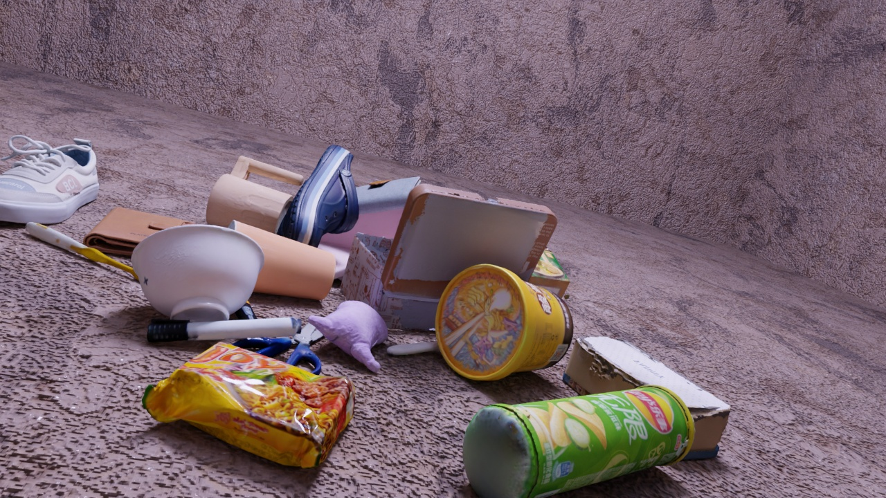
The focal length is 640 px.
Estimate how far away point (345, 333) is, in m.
0.63
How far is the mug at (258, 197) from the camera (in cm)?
94.7
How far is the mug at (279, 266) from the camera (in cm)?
73.5
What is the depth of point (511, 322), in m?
0.63
